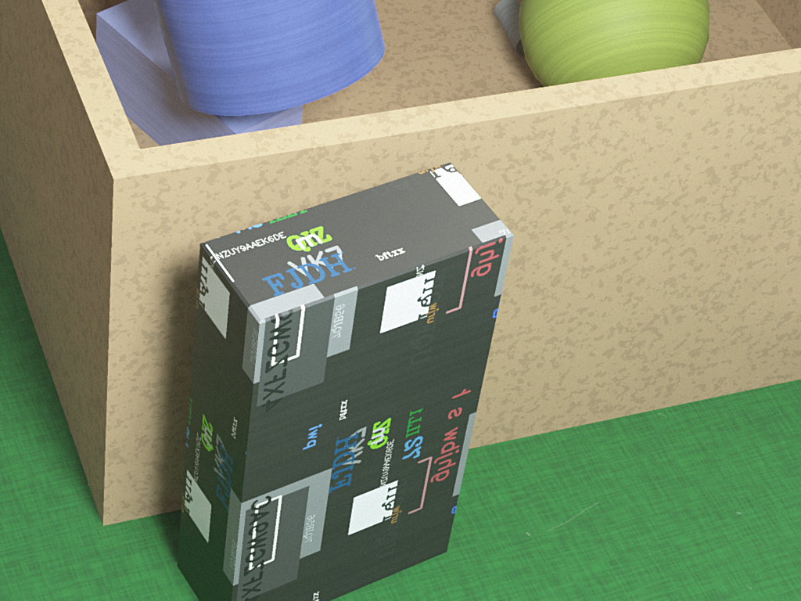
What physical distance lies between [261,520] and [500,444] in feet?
0.491

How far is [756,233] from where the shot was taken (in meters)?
0.800

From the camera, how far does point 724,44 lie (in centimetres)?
102.6

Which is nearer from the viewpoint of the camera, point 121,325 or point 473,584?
point 121,325

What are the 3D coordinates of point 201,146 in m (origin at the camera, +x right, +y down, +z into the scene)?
(-0.063, -0.048, 0.681)

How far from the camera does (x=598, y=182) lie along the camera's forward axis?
74.8cm

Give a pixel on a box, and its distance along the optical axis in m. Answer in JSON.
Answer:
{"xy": [337, 389], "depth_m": 0.685}

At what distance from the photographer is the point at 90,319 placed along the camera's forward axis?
74.0 cm

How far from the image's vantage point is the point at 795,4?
3.347 ft

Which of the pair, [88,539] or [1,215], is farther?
[1,215]

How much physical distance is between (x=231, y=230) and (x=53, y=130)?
8.6 centimetres

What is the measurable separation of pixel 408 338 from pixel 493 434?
153 mm

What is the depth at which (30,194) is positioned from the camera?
0.809 meters

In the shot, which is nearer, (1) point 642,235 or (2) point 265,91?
(1) point 642,235

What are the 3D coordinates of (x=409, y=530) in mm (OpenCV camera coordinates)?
(3, 82, 769)

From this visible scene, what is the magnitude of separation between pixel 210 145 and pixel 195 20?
16.4 cm

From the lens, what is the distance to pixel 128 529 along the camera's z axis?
2.576ft

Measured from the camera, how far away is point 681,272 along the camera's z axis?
0.801 meters
